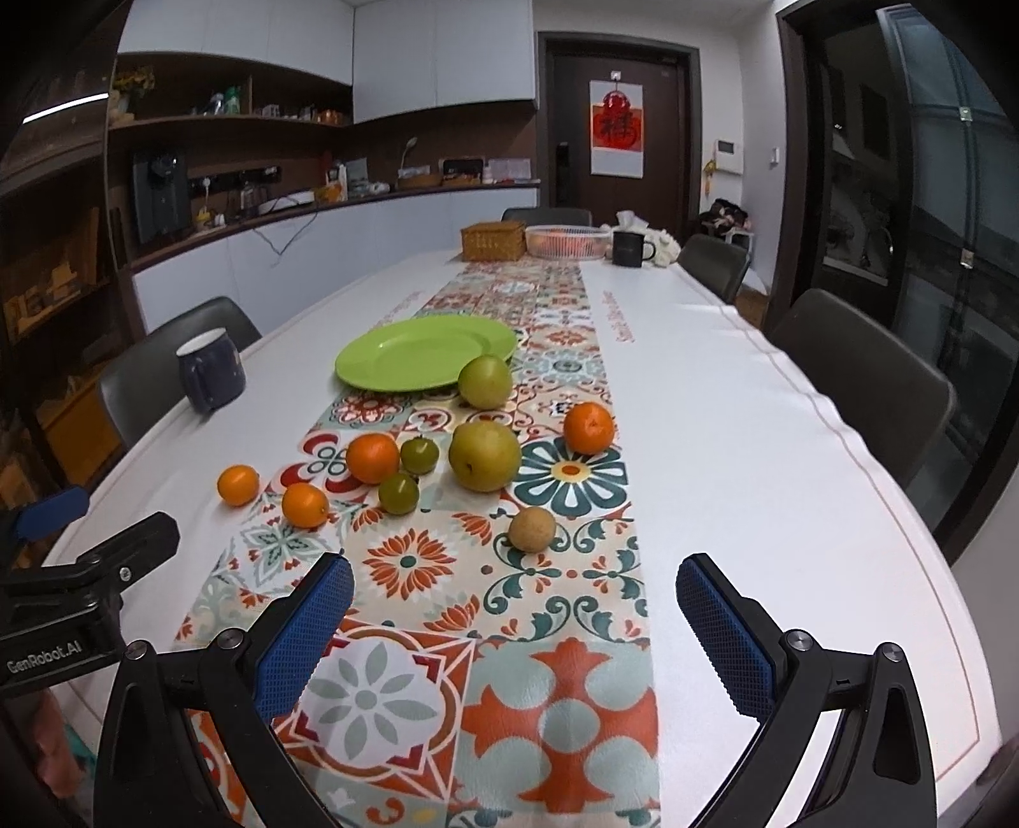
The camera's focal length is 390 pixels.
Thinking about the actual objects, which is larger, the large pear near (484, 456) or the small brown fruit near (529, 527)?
the large pear
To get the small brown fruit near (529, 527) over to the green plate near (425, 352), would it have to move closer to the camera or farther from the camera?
farther
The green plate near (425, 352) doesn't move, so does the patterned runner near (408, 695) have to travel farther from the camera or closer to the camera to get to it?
farther
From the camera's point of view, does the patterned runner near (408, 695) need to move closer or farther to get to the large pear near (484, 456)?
farther
